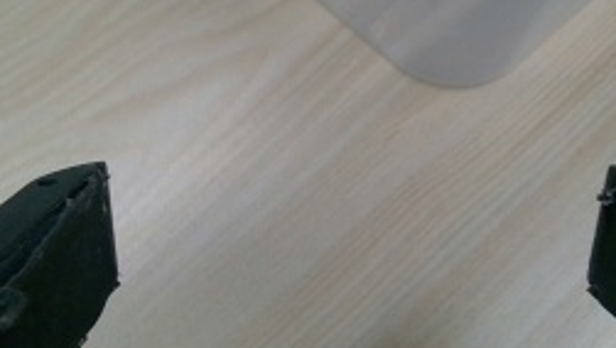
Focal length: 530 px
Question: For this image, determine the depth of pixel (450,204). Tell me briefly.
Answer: Estimated at 173 millimetres.

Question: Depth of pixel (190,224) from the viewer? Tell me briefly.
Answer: 175 millimetres or so.

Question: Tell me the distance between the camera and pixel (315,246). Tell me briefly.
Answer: Estimated at 170 millimetres.

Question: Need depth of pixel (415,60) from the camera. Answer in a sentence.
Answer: Its depth is about 196 millimetres.

